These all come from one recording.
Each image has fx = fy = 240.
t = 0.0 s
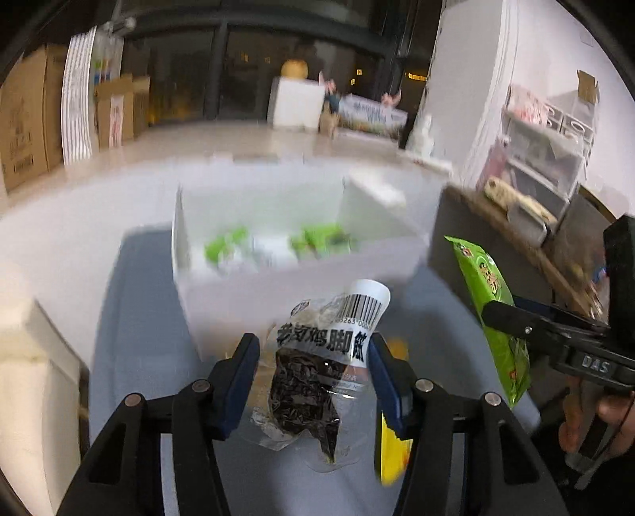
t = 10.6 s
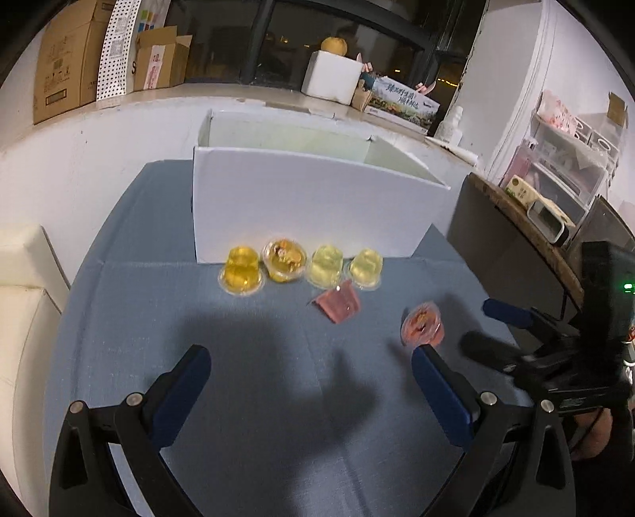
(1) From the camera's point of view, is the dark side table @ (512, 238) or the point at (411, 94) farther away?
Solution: The dark side table @ (512, 238)
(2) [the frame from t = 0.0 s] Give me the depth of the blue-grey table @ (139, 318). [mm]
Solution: 255 mm
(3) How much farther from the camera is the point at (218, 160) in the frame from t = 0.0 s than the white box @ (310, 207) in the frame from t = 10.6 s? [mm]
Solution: 164 mm
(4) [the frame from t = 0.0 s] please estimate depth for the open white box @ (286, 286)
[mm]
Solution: 219 mm
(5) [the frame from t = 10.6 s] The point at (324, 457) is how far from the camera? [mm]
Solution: 138 mm
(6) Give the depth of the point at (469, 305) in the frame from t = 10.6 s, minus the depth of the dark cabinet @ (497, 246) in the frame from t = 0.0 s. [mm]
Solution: -542 mm
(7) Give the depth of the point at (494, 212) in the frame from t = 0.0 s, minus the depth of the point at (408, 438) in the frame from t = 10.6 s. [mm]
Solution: 387 mm
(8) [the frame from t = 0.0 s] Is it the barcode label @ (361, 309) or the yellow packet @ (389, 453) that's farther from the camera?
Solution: The yellow packet
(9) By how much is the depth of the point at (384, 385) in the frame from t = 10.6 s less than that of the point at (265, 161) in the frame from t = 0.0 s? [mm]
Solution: 228 mm
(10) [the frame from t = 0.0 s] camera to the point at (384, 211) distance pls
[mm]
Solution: 346 mm
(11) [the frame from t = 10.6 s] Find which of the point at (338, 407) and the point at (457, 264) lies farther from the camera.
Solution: The point at (457, 264)
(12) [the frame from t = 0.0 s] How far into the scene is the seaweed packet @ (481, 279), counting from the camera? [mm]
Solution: 150 mm
